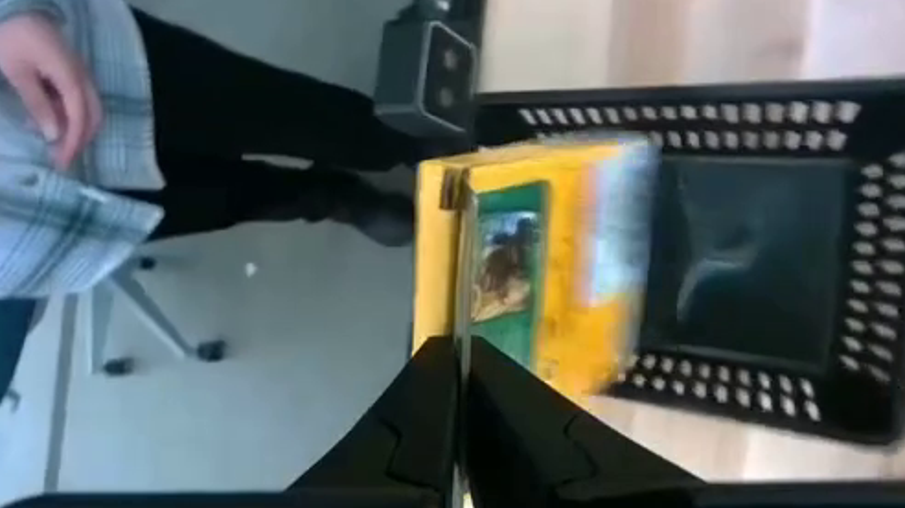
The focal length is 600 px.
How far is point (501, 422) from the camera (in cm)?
8.1
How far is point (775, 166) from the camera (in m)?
0.238
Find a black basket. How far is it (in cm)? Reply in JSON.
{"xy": [799, 186], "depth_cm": 23.4}
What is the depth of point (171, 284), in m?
1.626
